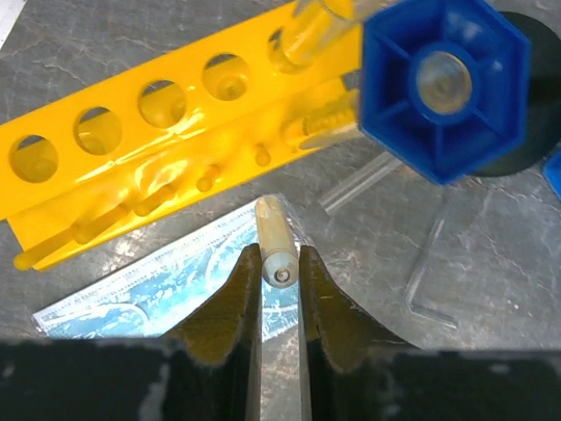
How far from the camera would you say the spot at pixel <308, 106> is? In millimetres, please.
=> Seen from the camera, the spot at pixel <308, 106> lies at a depth of 282 millimetres.
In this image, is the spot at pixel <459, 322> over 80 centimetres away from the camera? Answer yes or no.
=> no
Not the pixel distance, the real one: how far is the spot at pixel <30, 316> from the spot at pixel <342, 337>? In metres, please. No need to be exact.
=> Going straight from the spot at pixel <30, 316> to the spot at pixel <342, 337> covers 0.30 metres.
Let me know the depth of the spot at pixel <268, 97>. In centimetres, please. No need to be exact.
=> The camera is separated from the spot at pixel <268, 97> by 21 centimetres.
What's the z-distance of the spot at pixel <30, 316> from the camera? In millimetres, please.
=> The range from the camera to the spot at pixel <30, 316> is 308 millimetres.
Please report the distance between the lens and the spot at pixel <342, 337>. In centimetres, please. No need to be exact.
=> Measured from the camera, the spot at pixel <342, 337> is 8 centimetres away.
